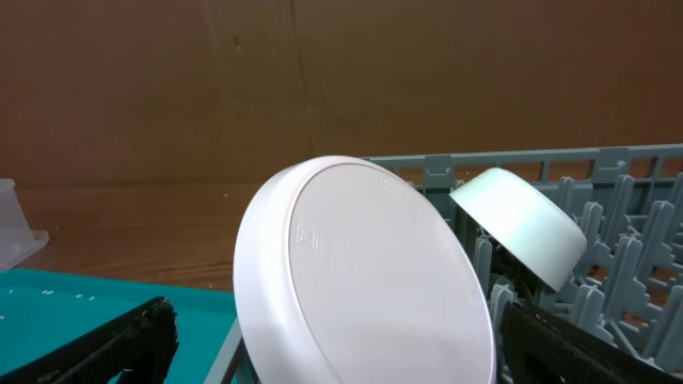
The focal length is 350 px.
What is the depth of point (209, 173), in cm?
67.9
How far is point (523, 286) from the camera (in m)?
0.283
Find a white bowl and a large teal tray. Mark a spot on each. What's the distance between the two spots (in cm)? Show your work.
White bowl: at (535, 229), depth ≈ 25.4 cm
Large teal tray: at (46, 319), depth ≈ 36.6 cm
Gap in the image plane ≈ 46.9 cm
Depth gap = 36.6 − 25.4 = 11.2 cm
Straight-line distance = √(gap in the image plane² + depth gap²) = √(46.9² + 11.2²) = 48.2 cm
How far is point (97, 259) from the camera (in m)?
0.469
